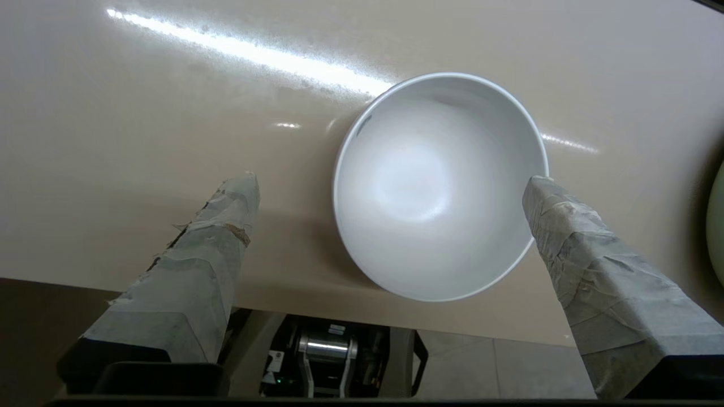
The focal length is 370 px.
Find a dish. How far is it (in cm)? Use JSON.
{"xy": [438, 186], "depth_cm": 22.6}
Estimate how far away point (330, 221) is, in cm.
23.2
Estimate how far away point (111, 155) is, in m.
0.20
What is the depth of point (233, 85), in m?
0.21
